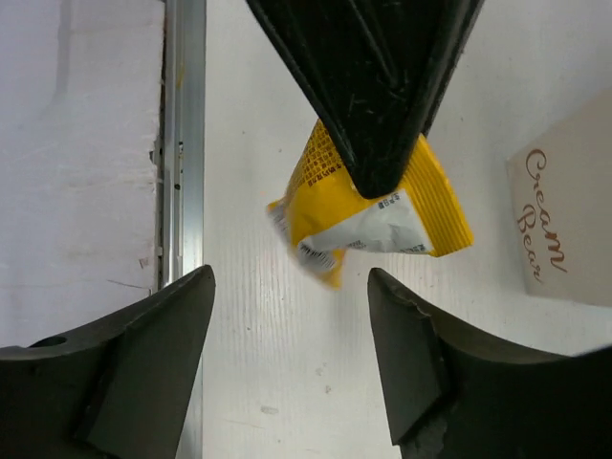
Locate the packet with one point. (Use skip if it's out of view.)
(373, 205)
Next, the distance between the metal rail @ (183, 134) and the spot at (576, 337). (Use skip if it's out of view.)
366 mm.
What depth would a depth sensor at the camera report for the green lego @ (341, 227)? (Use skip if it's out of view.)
skip
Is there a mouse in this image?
No.
